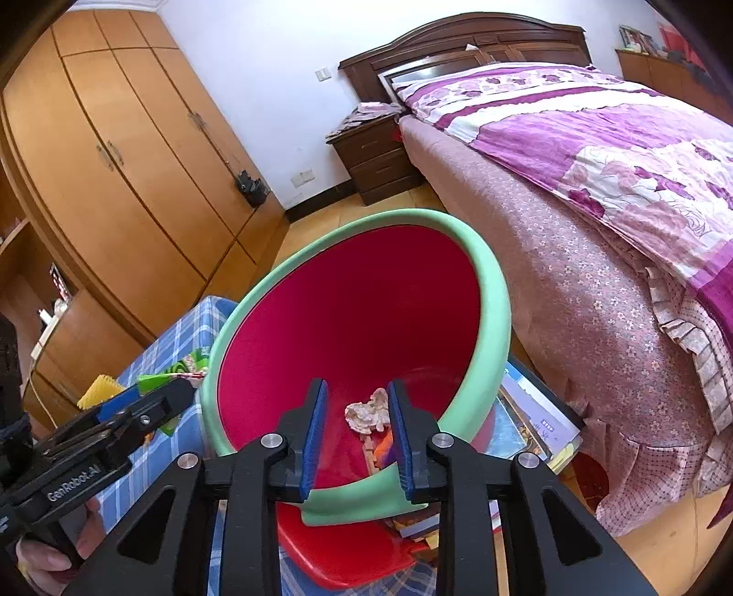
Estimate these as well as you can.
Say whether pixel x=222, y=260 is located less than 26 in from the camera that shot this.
Nope.
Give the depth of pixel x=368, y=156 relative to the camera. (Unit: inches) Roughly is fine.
61 in.
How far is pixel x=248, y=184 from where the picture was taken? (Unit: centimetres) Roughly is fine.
161 cm.
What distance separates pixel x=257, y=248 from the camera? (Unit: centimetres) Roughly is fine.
162 cm.
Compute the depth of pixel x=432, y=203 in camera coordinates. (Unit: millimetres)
1443 mm.
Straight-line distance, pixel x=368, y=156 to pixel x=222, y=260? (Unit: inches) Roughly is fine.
41 in.
